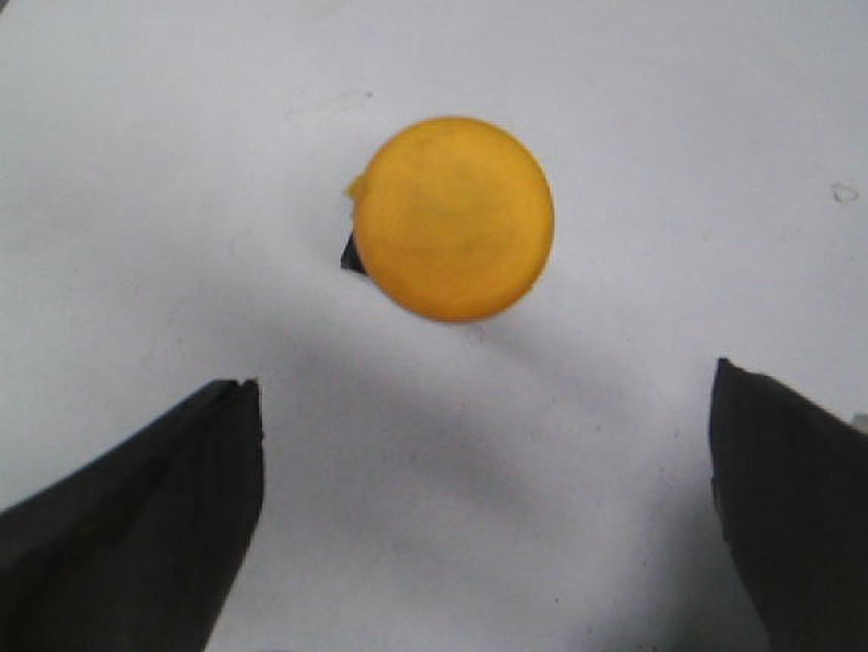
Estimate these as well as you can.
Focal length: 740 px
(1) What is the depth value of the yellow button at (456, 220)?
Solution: It's about 14.0 cm away.
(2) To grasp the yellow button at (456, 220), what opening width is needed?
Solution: Roughly 3.8 cm.
